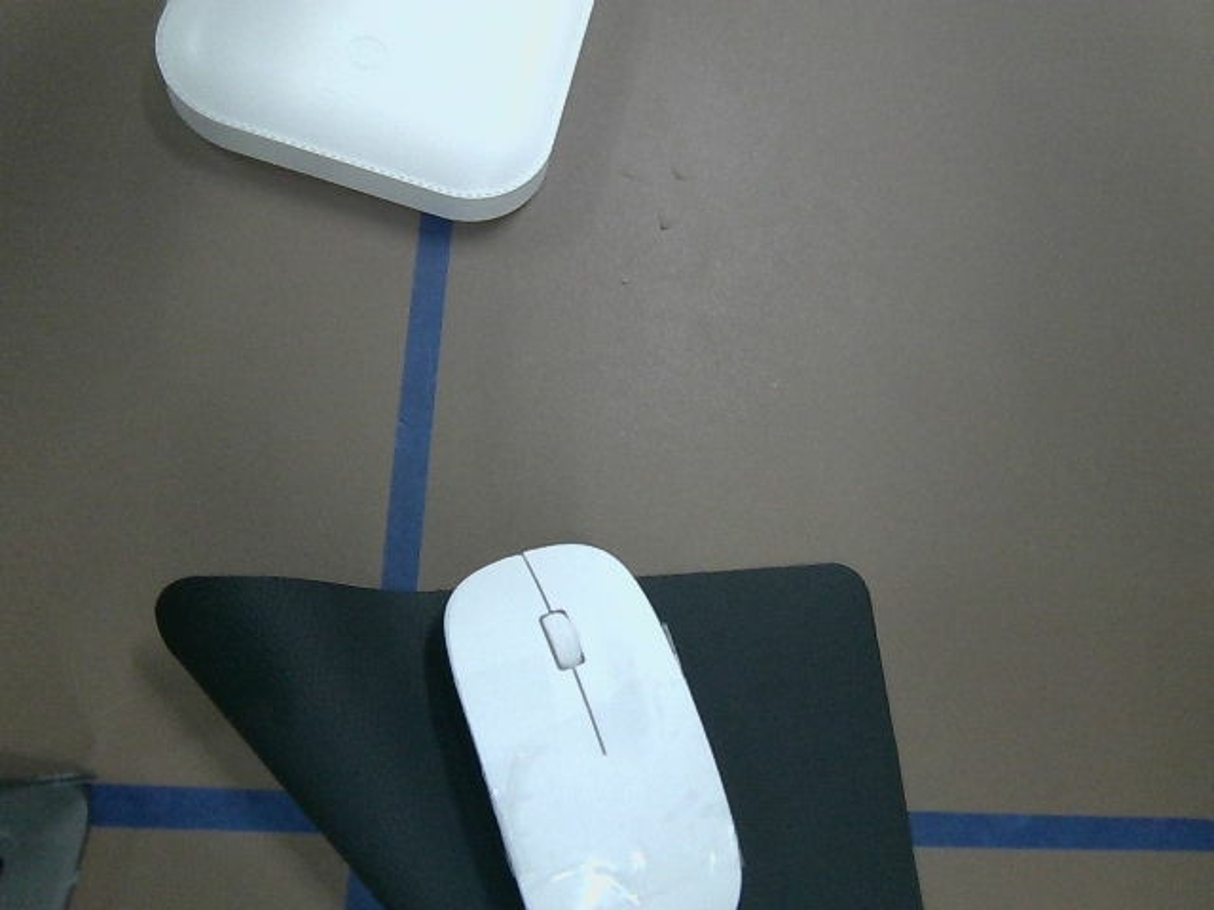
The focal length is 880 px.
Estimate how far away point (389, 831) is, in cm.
21.1
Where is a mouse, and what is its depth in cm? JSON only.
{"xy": [600, 772], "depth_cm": 21.6}
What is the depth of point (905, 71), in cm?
33.4
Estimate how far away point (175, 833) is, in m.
0.218
